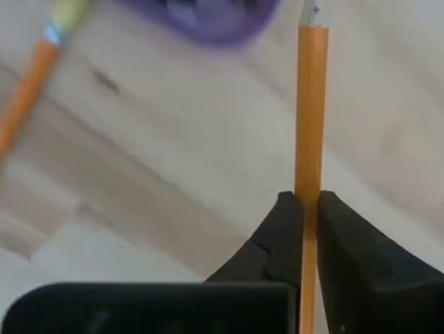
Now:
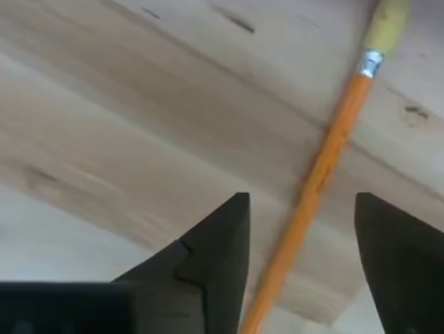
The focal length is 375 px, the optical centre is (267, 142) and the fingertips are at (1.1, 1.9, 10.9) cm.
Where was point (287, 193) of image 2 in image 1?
out of view
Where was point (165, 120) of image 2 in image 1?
out of view
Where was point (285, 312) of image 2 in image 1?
out of view
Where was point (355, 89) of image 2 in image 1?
[43, 51]
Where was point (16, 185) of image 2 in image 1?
out of view
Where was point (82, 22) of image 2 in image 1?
out of view
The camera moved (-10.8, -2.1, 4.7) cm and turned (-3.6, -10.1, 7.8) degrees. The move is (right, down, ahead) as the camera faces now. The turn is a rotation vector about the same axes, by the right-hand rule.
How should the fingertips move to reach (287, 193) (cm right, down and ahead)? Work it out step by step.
Match in image 1: out of view, so can't triangulate
Depth: about 14.8 cm
Right of the camera = (x - centre x) * depth / focal length = (287 - 267) * 14.8 / 375 = 0.8 cm
Down from the camera = (y - centre y) * depth / focal length = (193 - 142) * 14.8 / 375 = 2.0 cm
From the fingertips = (right, down, depth) - fingertips = (0.8, 2.0, 14.8) - (1.1, 1.9, 10.9) = (-0.3, 0.1, 3.9) cm
If I closed now, would that point be between the fingertips? no
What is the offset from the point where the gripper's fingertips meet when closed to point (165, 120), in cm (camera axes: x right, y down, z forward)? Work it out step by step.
Match in image 1: out of view, so can't triangulate
Depth: about 13.4 cm
Right of the camera = (x - centre x) * depth / focal length = (165 - 267) * 13.4 / 375 = -3.6 cm
Down from the camera = (y - centre y) * depth / focal length = (120 - 142) * 13.4 / 375 = -0.8 cm
From the fingertips = (right, down, depth) - fingertips = (-3.6, -0.8, 13.4) - (1.1, 1.9, 10.9) = (-4.7, -2.7, 2.5) cm
If I closed now, would that point be between the fingertips? no
